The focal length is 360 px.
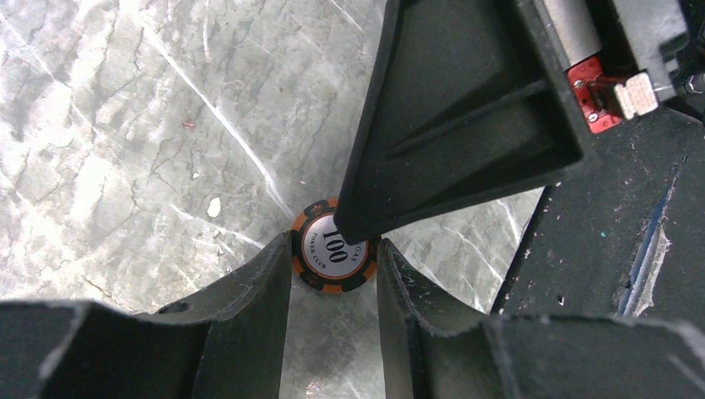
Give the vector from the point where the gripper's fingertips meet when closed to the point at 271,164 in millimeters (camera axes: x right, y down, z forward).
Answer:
(-29, -34, 6)

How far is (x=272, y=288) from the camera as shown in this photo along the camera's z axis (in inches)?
3.86

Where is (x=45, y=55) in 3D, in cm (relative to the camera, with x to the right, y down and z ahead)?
(-12.2, -5.8, 14.1)

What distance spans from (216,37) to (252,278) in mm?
114

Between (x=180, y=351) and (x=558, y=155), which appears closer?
(x=180, y=351)

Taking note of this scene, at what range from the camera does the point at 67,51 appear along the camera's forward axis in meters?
0.143

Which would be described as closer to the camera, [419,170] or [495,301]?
[419,170]

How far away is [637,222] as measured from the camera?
0.191 metres

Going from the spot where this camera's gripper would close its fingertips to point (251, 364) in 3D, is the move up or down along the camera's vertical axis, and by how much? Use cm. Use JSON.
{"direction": "down", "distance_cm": 1.9}

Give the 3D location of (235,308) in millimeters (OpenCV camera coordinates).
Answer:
(-24, 22, 75)

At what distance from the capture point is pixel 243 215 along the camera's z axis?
152 mm

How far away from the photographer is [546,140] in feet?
0.306

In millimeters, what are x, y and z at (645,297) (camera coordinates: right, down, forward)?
(153, 50, 184)

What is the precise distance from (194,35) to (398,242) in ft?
0.418

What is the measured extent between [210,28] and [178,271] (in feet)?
0.343

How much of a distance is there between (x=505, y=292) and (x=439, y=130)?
10.8 cm

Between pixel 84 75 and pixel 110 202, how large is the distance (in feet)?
0.173

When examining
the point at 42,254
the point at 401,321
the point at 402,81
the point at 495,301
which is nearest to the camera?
the point at 401,321

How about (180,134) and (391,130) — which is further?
(180,134)

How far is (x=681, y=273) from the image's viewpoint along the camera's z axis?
19.0cm

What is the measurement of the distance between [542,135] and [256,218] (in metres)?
0.111

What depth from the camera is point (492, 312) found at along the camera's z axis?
0.171 m

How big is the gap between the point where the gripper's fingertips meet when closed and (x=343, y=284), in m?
0.018

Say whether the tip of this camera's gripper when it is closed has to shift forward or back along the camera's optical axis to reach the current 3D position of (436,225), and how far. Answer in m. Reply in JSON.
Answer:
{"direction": "forward", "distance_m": 0.019}

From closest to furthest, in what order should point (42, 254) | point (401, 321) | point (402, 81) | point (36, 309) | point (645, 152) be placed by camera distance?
1. point (36, 309)
2. point (401, 321)
3. point (402, 81)
4. point (42, 254)
5. point (645, 152)

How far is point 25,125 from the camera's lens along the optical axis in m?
0.138

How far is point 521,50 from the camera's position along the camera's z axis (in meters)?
0.087
